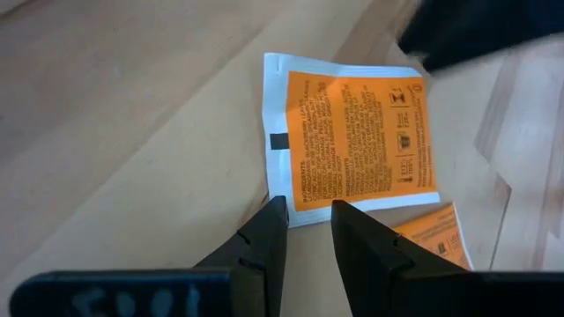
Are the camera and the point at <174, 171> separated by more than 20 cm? No
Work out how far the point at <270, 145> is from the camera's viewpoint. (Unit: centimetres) About 10.0 cm
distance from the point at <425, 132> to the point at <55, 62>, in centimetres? About 13.4 cm
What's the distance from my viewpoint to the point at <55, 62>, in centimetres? About 7.8 cm
